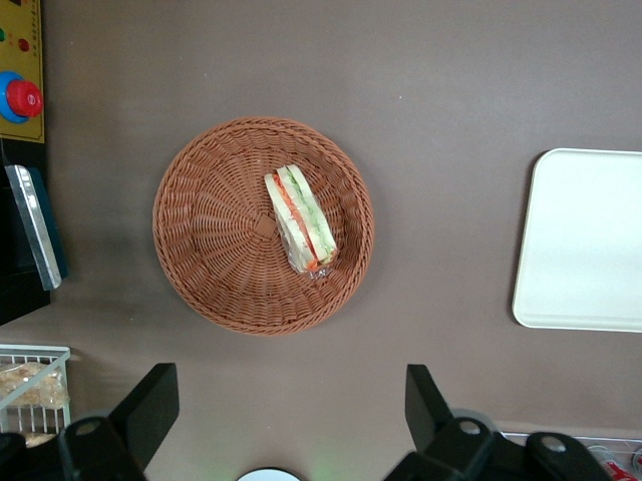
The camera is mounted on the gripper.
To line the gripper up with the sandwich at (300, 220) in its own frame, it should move 0.01 m to the left and 0.03 m up.
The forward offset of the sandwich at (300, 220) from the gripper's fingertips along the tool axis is 0.32 m.
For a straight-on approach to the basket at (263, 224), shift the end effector 0.07 m to the left and 0.02 m up.
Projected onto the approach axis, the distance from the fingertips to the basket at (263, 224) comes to 0.39 m.
